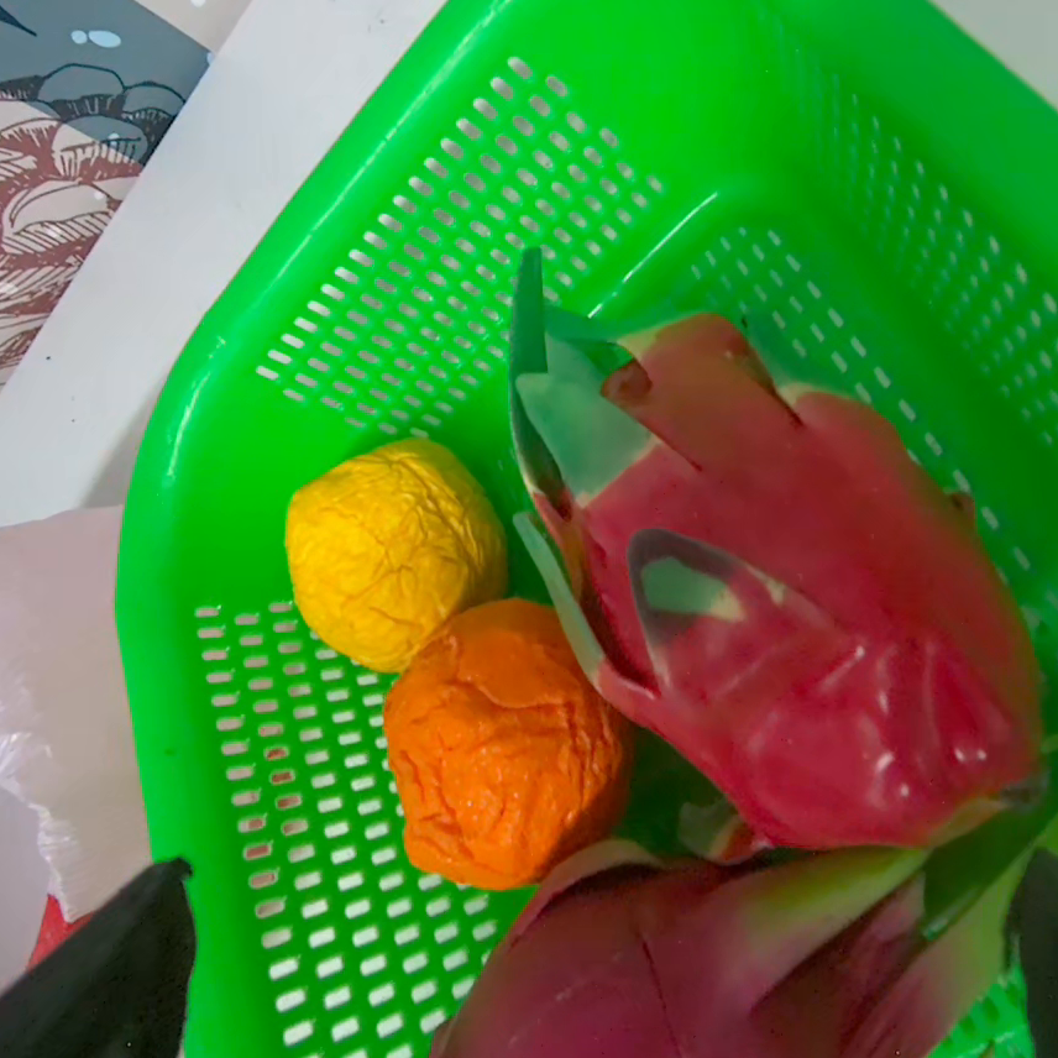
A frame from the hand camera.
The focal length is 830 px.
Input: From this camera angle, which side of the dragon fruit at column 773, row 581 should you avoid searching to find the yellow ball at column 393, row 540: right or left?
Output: Right.
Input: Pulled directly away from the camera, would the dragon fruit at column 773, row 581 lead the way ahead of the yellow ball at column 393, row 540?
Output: No.
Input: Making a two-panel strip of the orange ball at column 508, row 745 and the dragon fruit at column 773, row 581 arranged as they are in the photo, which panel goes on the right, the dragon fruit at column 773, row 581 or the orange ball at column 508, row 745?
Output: The dragon fruit.
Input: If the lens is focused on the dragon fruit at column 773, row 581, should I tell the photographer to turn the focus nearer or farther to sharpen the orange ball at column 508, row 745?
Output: Farther.
